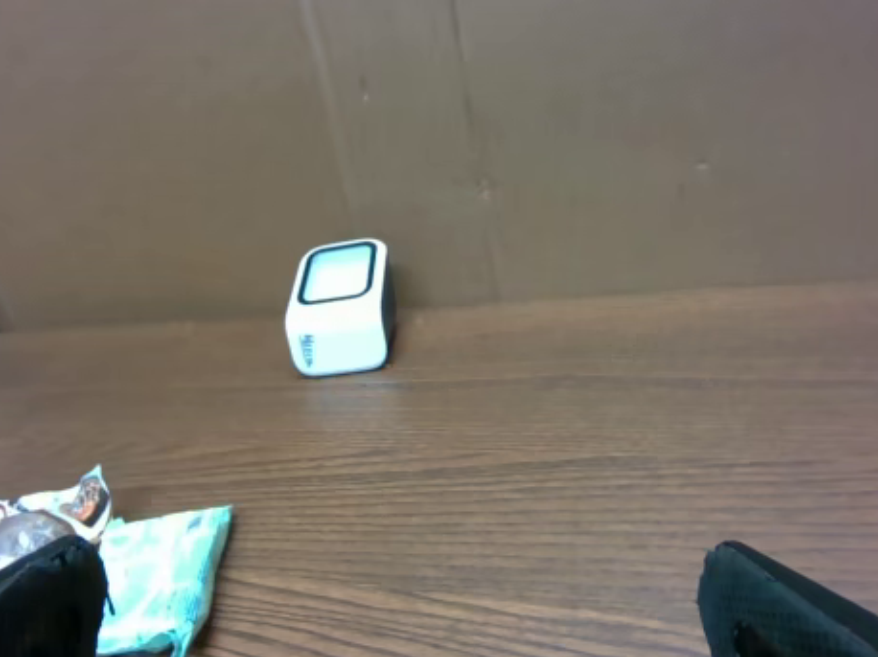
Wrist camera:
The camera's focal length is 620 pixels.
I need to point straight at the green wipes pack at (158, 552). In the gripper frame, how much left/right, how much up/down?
0.137 m to the left and 0.174 m down.
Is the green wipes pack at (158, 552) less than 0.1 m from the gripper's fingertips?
No.
